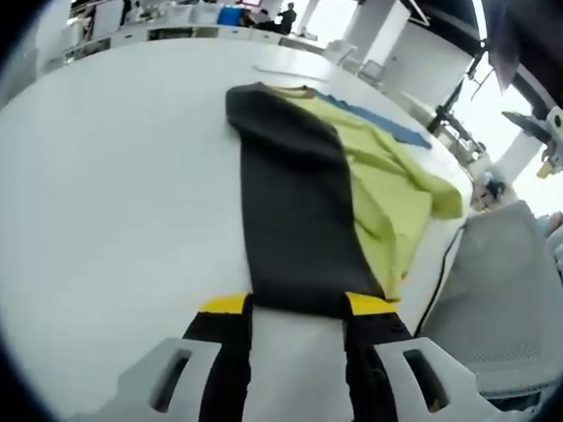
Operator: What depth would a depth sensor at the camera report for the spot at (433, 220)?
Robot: The depth is 25.3 cm.
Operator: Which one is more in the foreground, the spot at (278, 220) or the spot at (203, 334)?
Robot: The spot at (203, 334), it seems.
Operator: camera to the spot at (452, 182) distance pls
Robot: 41.4 cm.
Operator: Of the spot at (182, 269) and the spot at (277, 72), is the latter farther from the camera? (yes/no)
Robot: Yes.
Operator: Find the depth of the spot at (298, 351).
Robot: Roughly 10.9 cm from the viewpoint.
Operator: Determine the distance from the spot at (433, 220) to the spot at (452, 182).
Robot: It's about 30.0 cm.
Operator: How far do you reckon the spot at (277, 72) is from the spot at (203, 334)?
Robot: approx 57.3 cm
